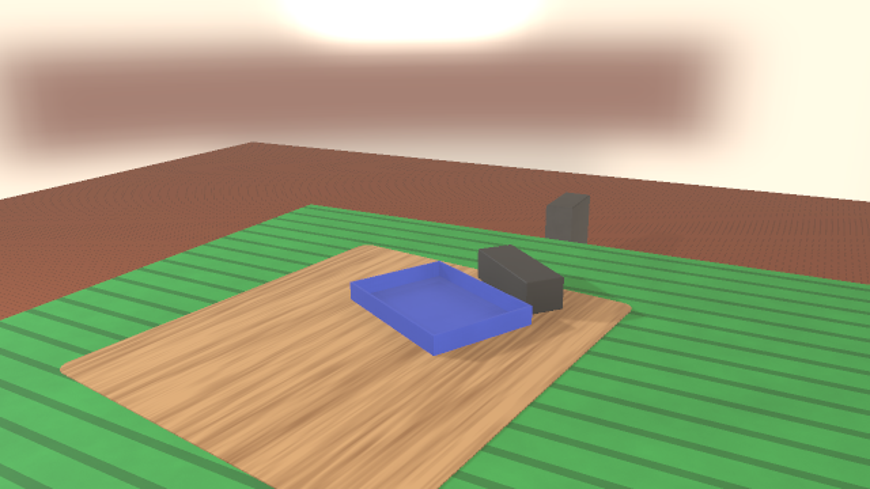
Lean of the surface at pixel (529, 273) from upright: 89 degrees
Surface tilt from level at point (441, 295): 0 degrees
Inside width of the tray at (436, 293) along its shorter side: 4.3 in
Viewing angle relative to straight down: 72 degrees
